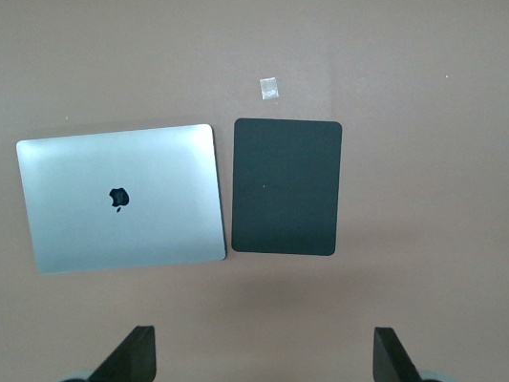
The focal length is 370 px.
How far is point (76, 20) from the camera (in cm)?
54.6
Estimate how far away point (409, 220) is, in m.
0.575
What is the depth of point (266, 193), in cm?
57.2
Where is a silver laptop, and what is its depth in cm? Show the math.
Position in the image: (123, 199)
Endpoints: (26, 208), (218, 191)
Size in pixels = √((218 - 26)² + (208 - 191)²) = 193 px
Actual size ≈ 30.4 cm
Distance from the camera = focal length × actual size / size in pixels = 370 × 30.4 / 193 = 58.3 cm
